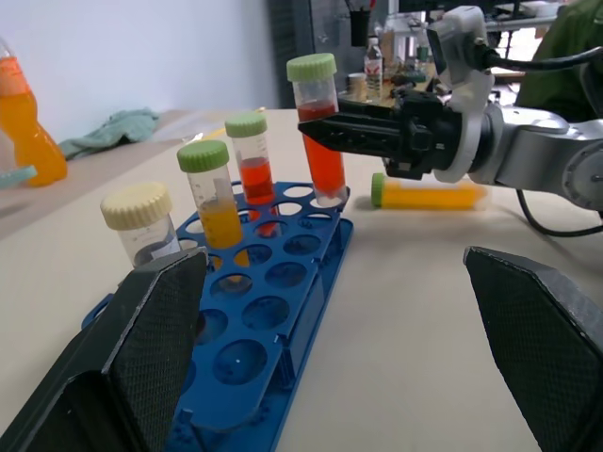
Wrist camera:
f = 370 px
The range from the camera to the yellow tube at 424,194 is 14.9 inches.
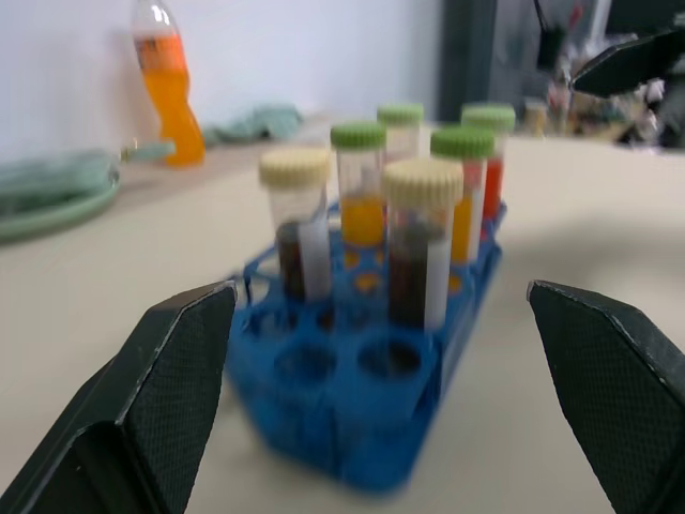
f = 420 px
The range from the camera to pixel 34,460 is 2.1 inches.
